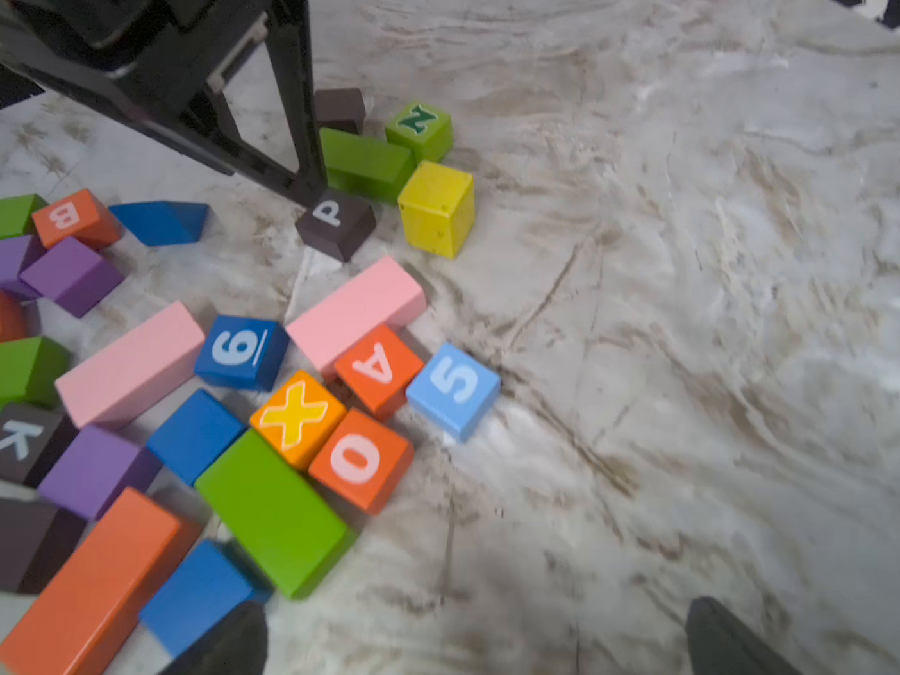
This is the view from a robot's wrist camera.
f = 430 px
Based on the photo, which is farther from the gripper's fingertips: the plain yellow cube near (438, 193) or the long green block near (279, 519)?
The plain yellow cube
Which way across the photo must the dark brown block near (23, 538) be dragged so that it reaches the long green block near (279, 519)? Answer right or left.
Right
Image-space vertical direction needed to move the dark brown block near (23, 538) onto the plain yellow cube near (438, 193): up or down?
Up
